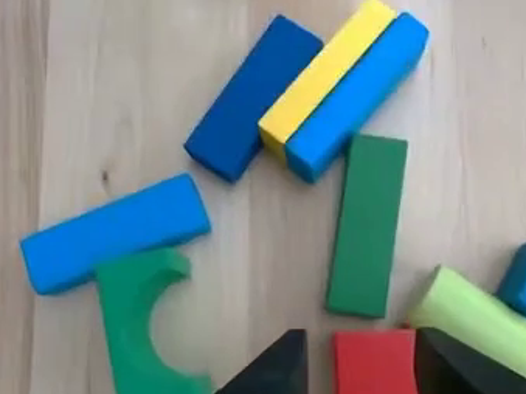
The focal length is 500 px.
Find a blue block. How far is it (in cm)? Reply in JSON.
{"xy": [157, 217], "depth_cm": 20.5}
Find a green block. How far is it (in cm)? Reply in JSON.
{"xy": [377, 154], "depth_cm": 20.7}
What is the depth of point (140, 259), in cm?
19.4
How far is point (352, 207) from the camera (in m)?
0.204
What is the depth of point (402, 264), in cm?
21.6
